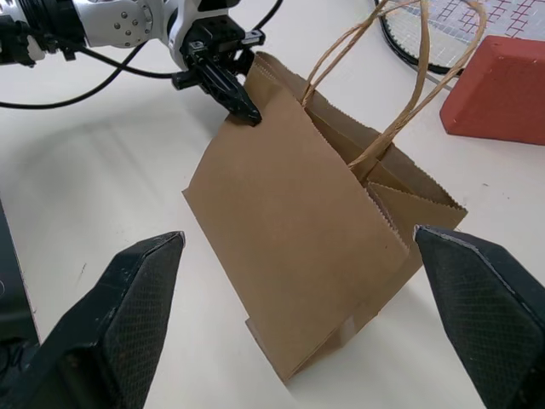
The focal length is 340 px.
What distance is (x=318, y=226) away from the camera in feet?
0.719

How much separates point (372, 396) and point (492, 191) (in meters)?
0.304

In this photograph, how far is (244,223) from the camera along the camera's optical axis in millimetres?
278

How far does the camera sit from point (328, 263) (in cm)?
21.3

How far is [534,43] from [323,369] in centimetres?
47.7

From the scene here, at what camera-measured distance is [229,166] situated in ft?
0.952

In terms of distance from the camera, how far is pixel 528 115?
1.481 feet

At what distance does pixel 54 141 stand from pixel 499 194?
52.7cm

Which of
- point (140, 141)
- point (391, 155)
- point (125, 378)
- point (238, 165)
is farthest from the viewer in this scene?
point (140, 141)

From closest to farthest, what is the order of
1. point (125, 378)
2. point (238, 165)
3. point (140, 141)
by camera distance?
point (125, 378) → point (238, 165) → point (140, 141)

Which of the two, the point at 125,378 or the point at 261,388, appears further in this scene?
the point at 261,388

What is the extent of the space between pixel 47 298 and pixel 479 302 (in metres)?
0.320

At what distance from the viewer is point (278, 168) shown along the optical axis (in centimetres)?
24.9

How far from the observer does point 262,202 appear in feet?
0.853

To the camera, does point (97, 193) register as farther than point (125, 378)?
Yes

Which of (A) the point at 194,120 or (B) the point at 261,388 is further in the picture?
(A) the point at 194,120

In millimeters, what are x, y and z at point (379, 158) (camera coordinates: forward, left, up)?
(209, -69, 29)

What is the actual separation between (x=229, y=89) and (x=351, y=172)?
0.133 metres

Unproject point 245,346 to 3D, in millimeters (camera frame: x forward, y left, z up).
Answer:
(268, 18, -114)

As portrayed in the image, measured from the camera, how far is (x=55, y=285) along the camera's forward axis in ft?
0.948

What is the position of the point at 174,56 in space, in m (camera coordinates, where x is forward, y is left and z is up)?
(0.297, 0.083, 0.132)

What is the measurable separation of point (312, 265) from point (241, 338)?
0.321 ft

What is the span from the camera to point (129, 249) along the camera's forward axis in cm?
8.2
